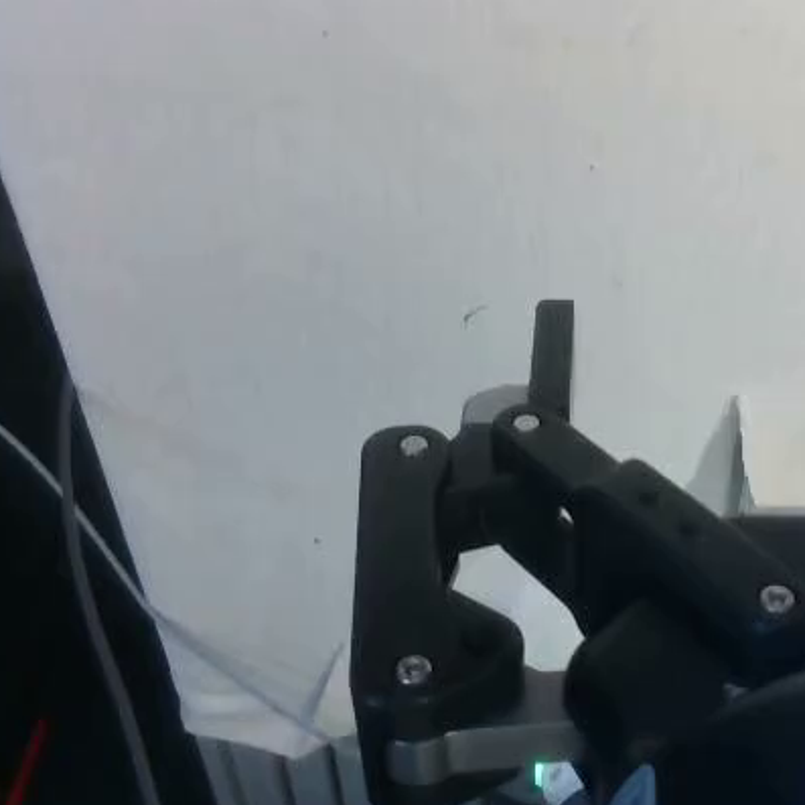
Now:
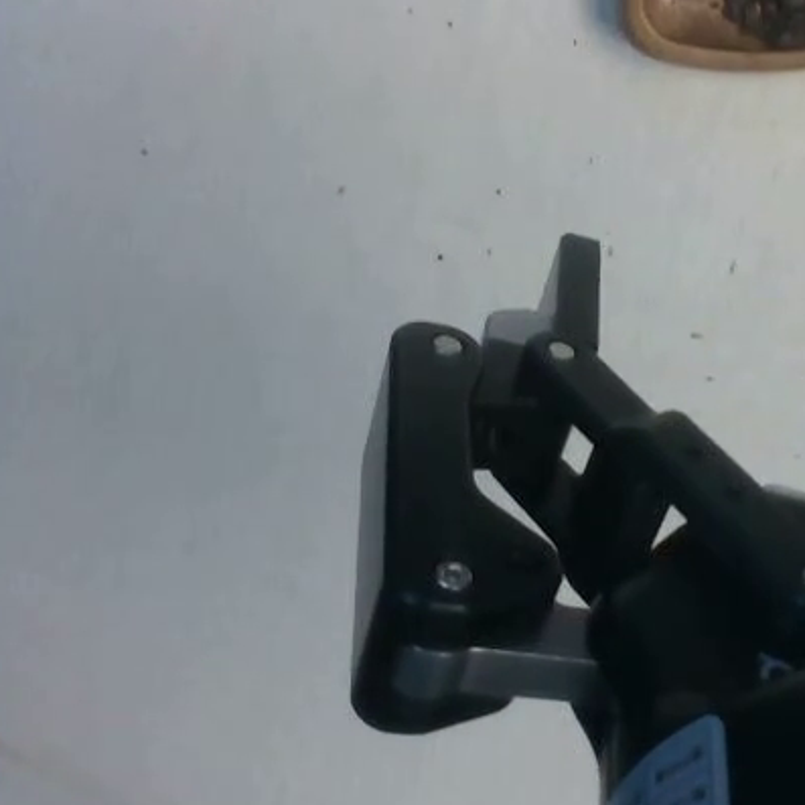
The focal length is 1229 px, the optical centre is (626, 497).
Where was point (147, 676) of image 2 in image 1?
[221, 351]
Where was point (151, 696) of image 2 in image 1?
[231, 370]
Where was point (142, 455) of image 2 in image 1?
[148, 131]
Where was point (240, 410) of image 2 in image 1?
[213, 71]
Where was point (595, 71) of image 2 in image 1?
out of view
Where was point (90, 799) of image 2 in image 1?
[214, 475]
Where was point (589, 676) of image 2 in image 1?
on the gripper
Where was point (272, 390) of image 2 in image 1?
[233, 45]
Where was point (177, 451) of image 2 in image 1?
[174, 122]
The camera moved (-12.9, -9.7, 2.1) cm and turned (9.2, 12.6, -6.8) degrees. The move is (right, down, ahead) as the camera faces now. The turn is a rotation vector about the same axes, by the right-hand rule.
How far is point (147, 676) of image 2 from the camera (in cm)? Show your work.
In image 1: (221, 351)
Lens distortion: small
With the camera's turn undone = (221, 351) rotated by (-9.2, -12.6, 6.8) degrees = (-91, 476)
Parallax in x = -91 - 147 = -238 px
Pixels from centre = -91 - 626 = -717 px
Depth = (focal length * move right - pixels from centre * move ahead) / parallax = (1229 * (-12.9) - (-717) * 2.1) / (-238) = (-15854.1 - (-1505.7)) / (-238) = -14348.4 / (-238) = 60.3 cm
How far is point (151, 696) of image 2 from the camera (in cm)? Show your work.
In image 1: (231, 370)
Lens distortion: small
With the camera's turn undone = (231, 370) rotated by (-9.2, -12.6, 6.8) degrees = (-83, 498)
Parallax in x = -83 - 151 = -234 px
Pixels from centre = -83 - 626 = -709 px
Depth = (focal length * move right - pixels from centre * move ahead) / parallax = (1229 * (-12.9) - (-709) * 2.1) / (-234) = (-15854.1 - (-1488.9)) / (-234) = -14365.2 / (-234) = 61.4 cm
